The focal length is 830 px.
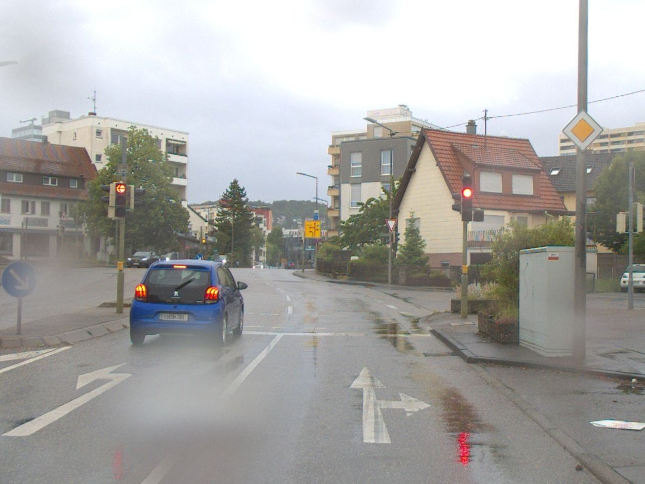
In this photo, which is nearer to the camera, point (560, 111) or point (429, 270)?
point (560, 111)

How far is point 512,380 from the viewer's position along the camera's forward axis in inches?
409

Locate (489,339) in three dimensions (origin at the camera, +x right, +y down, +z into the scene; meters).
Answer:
(2.93, 1.63, 14.42)

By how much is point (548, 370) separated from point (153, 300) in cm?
681

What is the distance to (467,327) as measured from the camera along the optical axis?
16.6 metres

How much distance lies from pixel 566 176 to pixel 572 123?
62.1 m

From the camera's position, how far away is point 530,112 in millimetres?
11683

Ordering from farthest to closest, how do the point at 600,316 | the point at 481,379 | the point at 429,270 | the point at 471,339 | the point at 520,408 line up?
1. the point at 429,270
2. the point at 600,316
3. the point at 471,339
4. the point at 481,379
5. the point at 520,408

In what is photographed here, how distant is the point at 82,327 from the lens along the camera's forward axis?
15.5m

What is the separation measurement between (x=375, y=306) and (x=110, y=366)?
15522mm

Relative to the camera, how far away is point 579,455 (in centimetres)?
642

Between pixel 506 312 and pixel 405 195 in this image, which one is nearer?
pixel 506 312

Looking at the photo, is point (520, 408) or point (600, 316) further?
point (600, 316)

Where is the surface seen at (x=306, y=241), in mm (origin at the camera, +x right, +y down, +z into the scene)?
(-1532, -73, 77944)

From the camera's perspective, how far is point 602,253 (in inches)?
2220

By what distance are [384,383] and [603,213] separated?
48.1m

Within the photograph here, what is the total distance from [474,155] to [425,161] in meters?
3.28

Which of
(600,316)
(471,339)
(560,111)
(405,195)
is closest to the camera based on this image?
(560,111)

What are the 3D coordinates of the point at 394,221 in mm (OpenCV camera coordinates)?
(4047, -1118, 46993)

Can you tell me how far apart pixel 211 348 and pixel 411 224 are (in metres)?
34.4

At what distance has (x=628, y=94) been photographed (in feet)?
36.9

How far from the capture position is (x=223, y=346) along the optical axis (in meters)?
14.4

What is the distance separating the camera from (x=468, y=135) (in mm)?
52332
